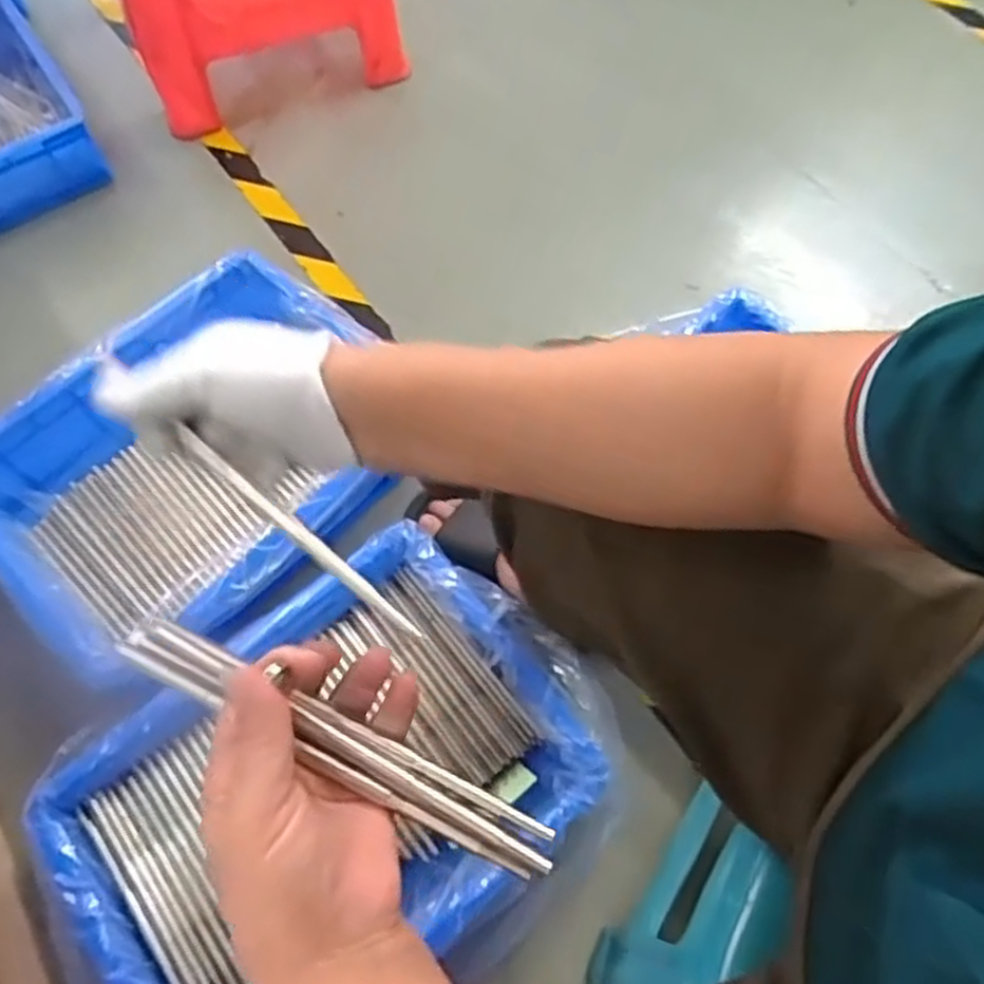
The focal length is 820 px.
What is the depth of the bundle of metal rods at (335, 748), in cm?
36.9
